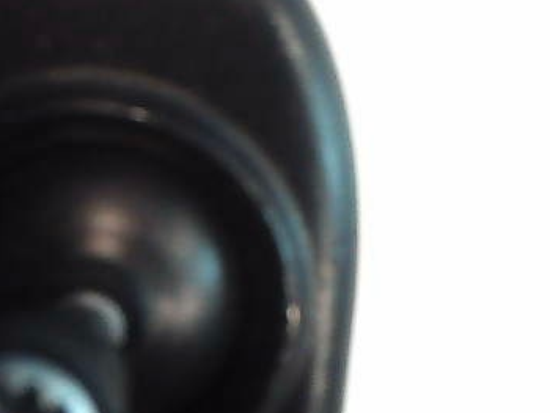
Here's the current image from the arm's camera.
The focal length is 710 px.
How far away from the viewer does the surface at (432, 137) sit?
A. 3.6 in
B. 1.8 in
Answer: A.
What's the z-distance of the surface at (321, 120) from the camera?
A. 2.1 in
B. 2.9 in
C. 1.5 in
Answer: A.
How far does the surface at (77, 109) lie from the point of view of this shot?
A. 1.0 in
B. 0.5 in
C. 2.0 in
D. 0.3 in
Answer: C.
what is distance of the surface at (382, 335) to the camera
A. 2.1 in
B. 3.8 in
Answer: B.
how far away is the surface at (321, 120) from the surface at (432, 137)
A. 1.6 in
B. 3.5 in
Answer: A.
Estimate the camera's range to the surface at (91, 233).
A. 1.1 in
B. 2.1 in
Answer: B.
